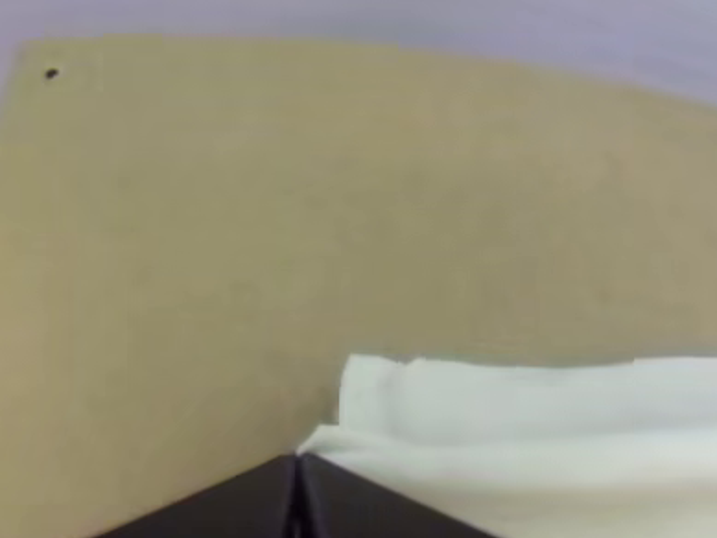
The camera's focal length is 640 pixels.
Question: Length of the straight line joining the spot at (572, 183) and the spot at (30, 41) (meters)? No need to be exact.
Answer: It comes to 0.29 m.

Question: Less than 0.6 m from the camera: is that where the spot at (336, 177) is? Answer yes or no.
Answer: Yes.

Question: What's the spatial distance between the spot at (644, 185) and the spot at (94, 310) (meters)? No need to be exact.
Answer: 0.27 m

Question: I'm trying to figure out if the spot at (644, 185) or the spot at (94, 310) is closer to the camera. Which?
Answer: I'd say the spot at (94, 310).

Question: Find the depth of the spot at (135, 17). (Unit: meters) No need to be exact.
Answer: The camera is 0.41 m from the spot at (135, 17).

